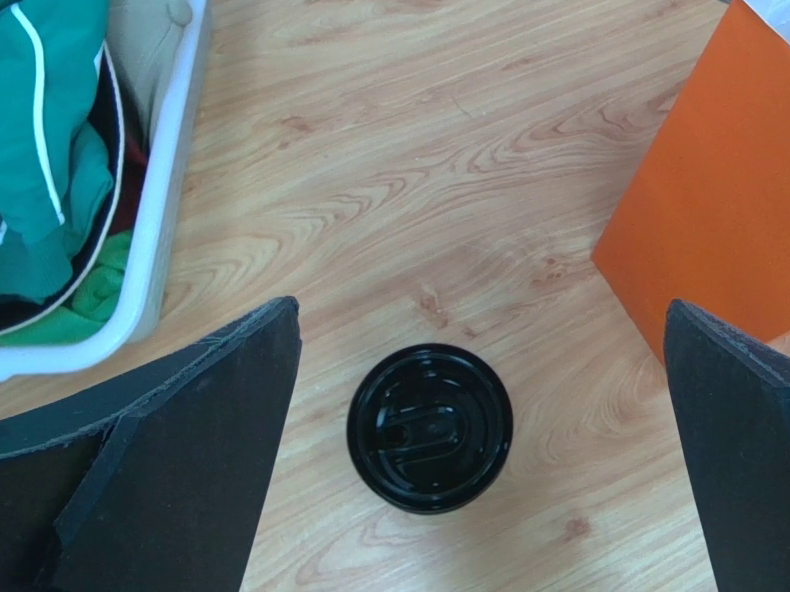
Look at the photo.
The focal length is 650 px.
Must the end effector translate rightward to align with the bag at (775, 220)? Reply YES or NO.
YES

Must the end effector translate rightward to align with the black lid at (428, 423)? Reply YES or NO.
NO

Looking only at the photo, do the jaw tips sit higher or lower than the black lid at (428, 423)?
The jaw tips are higher in the photo.

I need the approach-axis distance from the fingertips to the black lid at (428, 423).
About 3 inches, forward only.

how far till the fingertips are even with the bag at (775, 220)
Something like 4 inches.

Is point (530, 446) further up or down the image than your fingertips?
Point (530, 446) is further down in the image.

